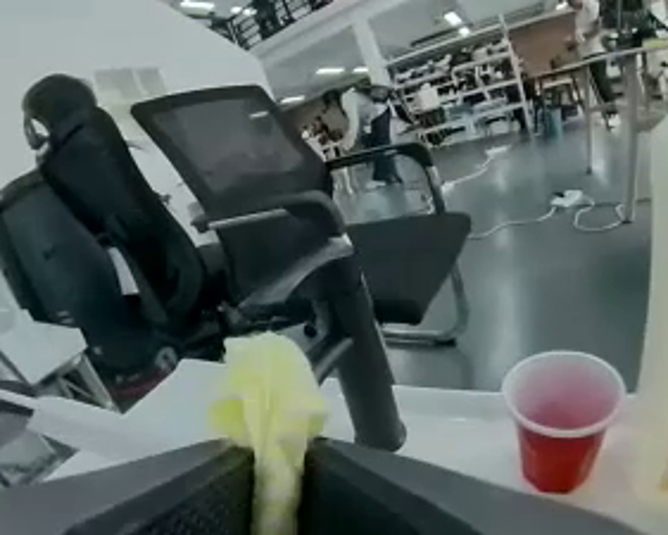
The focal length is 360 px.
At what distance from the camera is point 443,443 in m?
0.281

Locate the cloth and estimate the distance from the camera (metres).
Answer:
[274,450], 0.089 metres

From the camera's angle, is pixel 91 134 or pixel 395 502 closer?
pixel 395 502

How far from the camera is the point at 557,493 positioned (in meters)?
0.209

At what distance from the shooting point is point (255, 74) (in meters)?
4.075

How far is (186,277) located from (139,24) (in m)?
2.999

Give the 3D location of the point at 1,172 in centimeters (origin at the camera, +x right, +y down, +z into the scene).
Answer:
(-173.2, -50.5, 137.7)

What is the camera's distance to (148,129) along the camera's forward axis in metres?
0.733

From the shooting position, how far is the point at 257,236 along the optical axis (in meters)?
0.867

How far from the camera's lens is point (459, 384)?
997 millimetres

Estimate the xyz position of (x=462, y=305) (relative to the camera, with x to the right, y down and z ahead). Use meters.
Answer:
(0.394, 0.116, 1.083)

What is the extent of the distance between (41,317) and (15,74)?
1.623 metres

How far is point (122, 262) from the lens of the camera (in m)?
0.956

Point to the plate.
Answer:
(53,412)

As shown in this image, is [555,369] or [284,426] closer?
[284,426]

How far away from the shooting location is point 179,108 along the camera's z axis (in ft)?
2.697

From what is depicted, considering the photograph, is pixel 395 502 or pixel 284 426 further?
pixel 284 426

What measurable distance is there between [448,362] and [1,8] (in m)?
3.201

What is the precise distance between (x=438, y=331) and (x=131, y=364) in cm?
118.7
